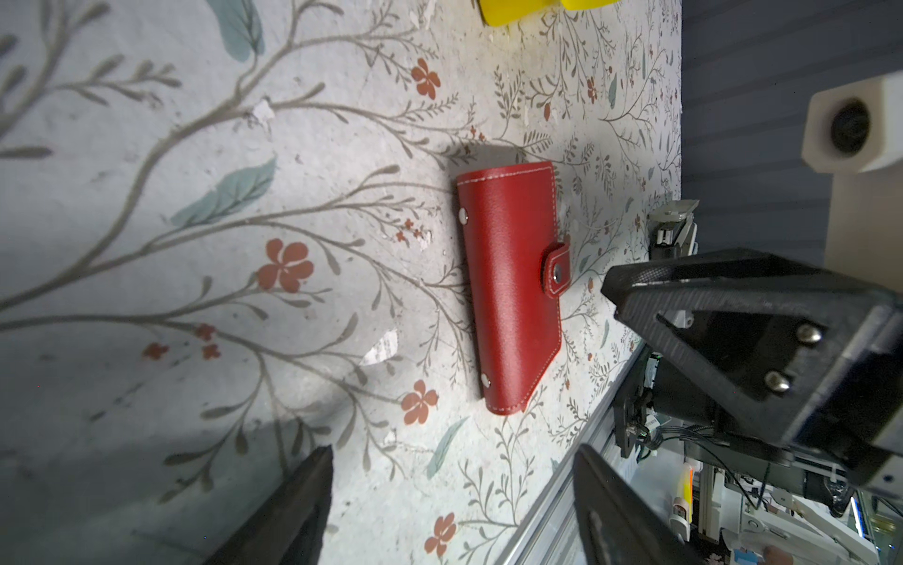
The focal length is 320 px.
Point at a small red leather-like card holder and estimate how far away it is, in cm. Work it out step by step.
Position in the image: (518, 260)
Opposite edges: (505, 167), (534, 389)
Size in the image = √((534 - 505)² + (389 - 167)²) = 224 px
Actual size ≈ 10.0 cm
Depth = focal length · actual size / size in the image = 320 · 10.0 / 224 = 14.3 cm
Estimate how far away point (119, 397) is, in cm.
6.9
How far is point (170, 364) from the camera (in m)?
0.075
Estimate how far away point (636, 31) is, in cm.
31.9
